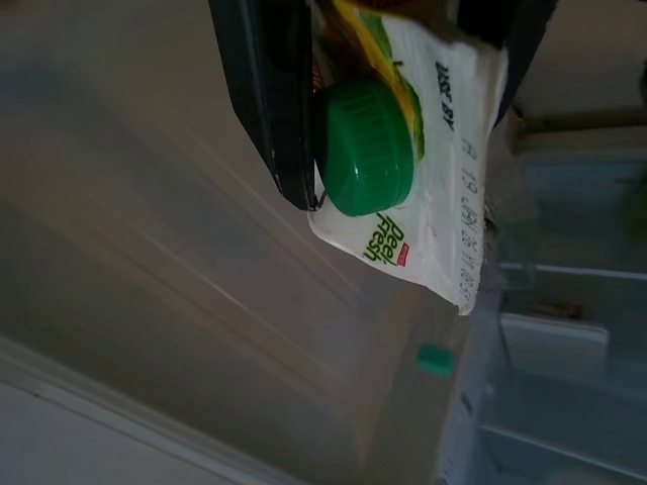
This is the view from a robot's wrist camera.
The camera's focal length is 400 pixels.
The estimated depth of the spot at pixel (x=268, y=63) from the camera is 6.4 cm.
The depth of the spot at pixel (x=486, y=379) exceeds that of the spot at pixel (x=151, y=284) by 33.3 cm.
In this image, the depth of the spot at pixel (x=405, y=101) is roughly 7.0 cm.
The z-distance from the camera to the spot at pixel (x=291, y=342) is 34.6 cm.
